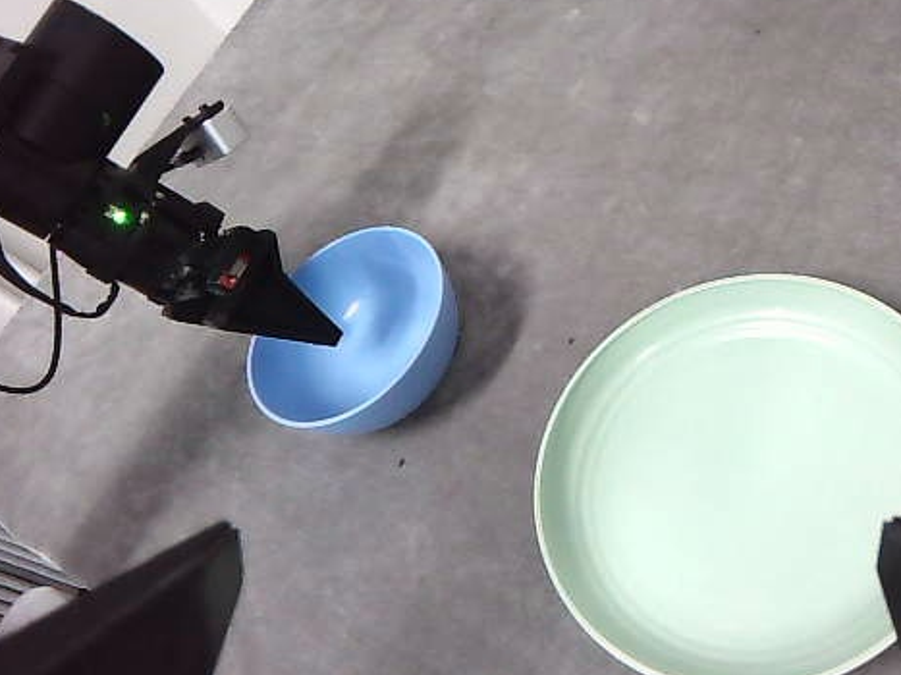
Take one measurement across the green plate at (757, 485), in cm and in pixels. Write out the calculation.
Physical span ≈ 19.9 cm
Opposite edges: (621, 660), (884, 302)
Span in pixels = √((884 - 621)² + (660 - 302)²) = 444 px
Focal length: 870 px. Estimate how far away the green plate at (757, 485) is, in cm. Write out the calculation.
Depth = focal length · physical span / span in pixels = 870 · 19.9 / 444 = 39.0 cm
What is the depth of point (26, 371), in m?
0.73
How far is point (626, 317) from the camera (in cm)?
49.4
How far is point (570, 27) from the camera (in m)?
0.65
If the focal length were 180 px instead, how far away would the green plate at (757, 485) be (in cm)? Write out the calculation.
Depth = focal length · physical span / span in pixels = 180 · 19.9 / 444 = 8.1 cm
